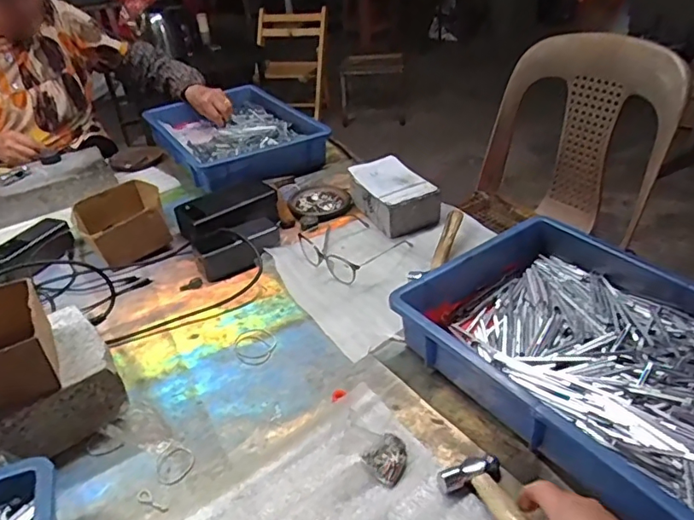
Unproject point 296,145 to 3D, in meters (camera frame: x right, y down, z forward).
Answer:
(-0.096, -0.219, 1.023)

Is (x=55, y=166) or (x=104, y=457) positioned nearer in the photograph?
(x=104, y=457)

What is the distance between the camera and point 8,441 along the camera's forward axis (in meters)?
0.532

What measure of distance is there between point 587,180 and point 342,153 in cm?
50.4

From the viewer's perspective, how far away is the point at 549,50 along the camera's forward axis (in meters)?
0.922

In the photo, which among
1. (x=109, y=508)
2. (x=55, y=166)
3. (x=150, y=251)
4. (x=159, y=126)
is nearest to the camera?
(x=109, y=508)

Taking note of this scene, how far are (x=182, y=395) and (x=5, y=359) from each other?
188 mm

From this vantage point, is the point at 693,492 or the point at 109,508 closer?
the point at 693,492

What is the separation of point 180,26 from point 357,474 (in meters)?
1.825

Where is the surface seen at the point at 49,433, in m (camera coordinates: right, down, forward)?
(-0.304, 0.177, 0.557)

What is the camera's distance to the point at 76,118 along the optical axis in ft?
4.108

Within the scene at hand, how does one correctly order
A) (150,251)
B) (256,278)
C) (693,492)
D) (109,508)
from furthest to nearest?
(150,251)
(256,278)
(109,508)
(693,492)

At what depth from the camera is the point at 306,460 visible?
54.1cm

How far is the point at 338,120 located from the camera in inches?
101.09

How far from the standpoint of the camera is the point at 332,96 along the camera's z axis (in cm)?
246.3

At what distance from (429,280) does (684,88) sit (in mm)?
554

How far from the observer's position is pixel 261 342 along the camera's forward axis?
0.692m

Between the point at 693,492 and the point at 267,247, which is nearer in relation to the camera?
the point at 693,492

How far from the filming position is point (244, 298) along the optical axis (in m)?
0.763

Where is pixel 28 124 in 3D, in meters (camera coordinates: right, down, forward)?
(-0.701, -0.300, 1.183)

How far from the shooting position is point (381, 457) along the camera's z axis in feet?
1.731

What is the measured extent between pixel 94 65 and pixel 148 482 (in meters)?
1.078

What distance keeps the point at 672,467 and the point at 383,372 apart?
29.4cm
